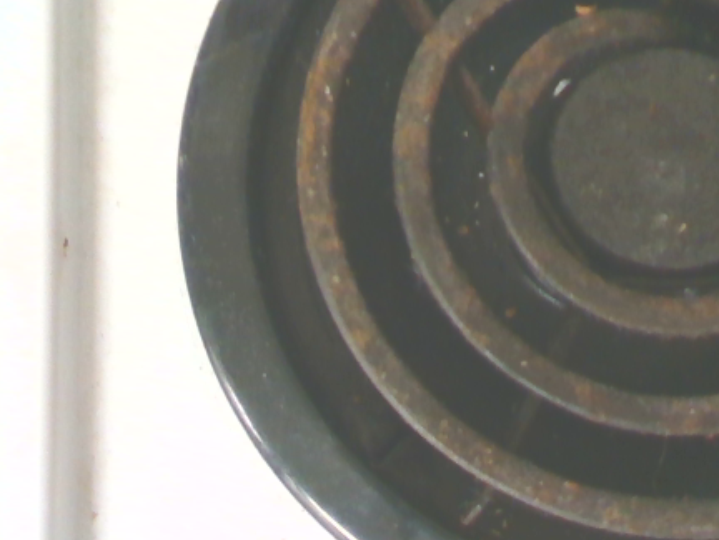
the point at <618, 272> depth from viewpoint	179 mm
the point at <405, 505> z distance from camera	174 mm
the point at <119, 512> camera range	201 mm
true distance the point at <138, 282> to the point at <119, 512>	46 mm
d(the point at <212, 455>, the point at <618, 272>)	87 mm
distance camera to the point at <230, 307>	182 mm
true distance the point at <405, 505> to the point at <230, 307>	47 mm
